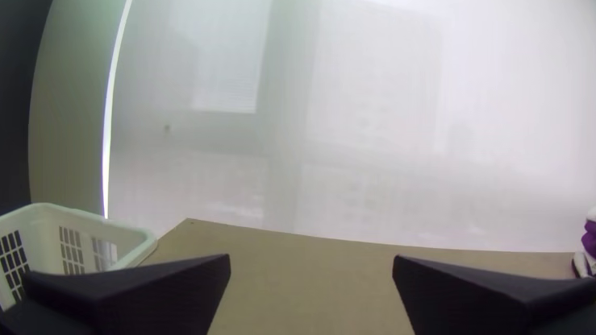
Input: Which is nearer to the camera, would you say: the spot at pixel (466, 327) or the spot at pixel (421, 159)?
Options: the spot at pixel (421, 159) | the spot at pixel (466, 327)
Output: the spot at pixel (466, 327)
Input: The spot at pixel (461, 196) is how far from the camera?
Options: 30.2cm | 63.6cm
Output: 63.6cm
Input: What's the distance to the spot at pixel (246, 141) from the camera position?
Options: 143.3cm | 65.8cm | 30.2cm
Output: 65.8cm
Input: Compute the depth of the spot at pixel (515, 81) in camera coordinates.
Options: 19.4cm | 99.7cm | 57.8cm | 33.5cm
Output: 57.8cm
Input: Give the depth of the spot at pixel (435, 59) relative to the camera.
Options: 317.4cm | 103.8cm | 59.4cm | 181.5cm
Output: 59.4cm
